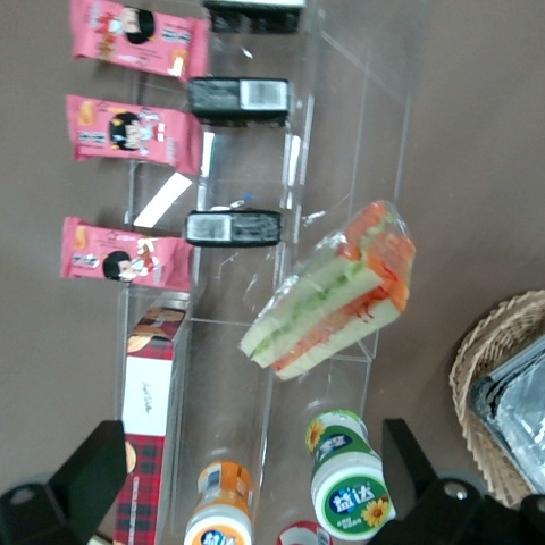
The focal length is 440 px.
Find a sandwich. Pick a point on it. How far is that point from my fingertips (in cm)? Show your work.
Where the fingertips would meet: at (258, 423), depth ≈ 15.5 cm
Sandwich: at (350, 292), depth ≈ 23.6 cm
Ahead = object depth - fingertip depth = 23.6 - 15.5 = 8.1 cm
Right of the fingertips ≈ 4.5 cm
Down from the fingertips ≈ -4.3 cm
Distance = √(ahead² + right² + down²) = √(8.1² + 4.5² + (-4.3)²) = 10.2 cm
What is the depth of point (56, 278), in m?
0.478
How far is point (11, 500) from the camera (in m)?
0.094
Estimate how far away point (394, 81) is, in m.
0.452
